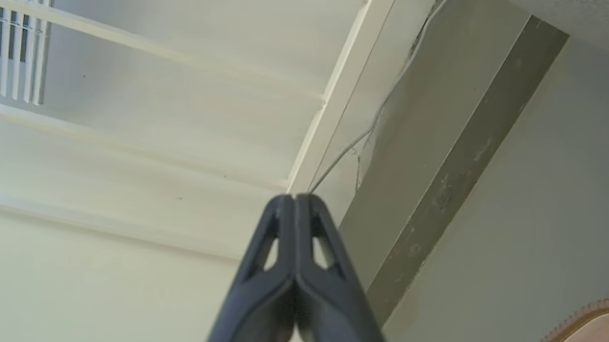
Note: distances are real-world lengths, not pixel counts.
> need distance the spot at (527, 96) to the spot at (97, 2)
Roughly 0.798 metres
> What's the distance from my viewpoint to the spot at (590, 16)?
Roughly 0.290 metres
> How far is the spot at (97, 2) from where the picture was taken?
Roughly 0.910 metres
> Could you check which is nearer to the camera, the spot at (79, 334) or the spot at (367, 116)?
The spot at (79, 334)
